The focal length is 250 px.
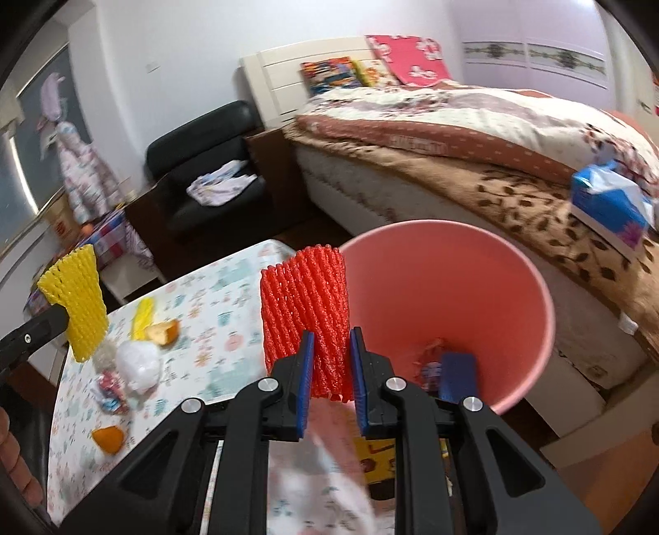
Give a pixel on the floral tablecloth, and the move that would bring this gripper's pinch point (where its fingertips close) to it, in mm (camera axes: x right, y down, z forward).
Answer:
(214, 325), offset (-143, 30, 154)

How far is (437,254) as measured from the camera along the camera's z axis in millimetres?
283

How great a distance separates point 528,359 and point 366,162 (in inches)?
24.21

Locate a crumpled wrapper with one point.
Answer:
(109, 391)

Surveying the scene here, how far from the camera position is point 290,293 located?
14.9 centimetres

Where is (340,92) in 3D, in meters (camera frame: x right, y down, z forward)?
(0.057, -1.056, 1.231)

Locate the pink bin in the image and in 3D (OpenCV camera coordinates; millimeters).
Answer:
[474, 296], at (176, 31, 275)

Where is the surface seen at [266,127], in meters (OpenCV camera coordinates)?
(-0.446, -0.999, 1.517)

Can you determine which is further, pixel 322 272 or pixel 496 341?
pixel 496 341

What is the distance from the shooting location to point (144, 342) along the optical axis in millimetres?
237

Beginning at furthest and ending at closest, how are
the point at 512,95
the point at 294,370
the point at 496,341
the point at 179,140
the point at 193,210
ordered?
the point at 179,140, the point at 193,210, the point at 512,95, the point at 496,341, the point at 294,370

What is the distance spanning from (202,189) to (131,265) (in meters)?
0.62

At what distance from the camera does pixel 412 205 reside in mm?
570

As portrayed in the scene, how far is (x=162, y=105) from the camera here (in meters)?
1.21

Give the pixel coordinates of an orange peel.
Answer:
(108, 439)

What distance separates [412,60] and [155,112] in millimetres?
2096

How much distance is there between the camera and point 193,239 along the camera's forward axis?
3.813 ft

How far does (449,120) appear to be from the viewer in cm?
42.9

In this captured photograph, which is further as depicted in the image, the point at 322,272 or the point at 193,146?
the point at 193,146

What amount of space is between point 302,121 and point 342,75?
0.72 m

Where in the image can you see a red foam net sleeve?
(307, 305)

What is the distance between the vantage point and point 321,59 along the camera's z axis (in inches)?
53.88
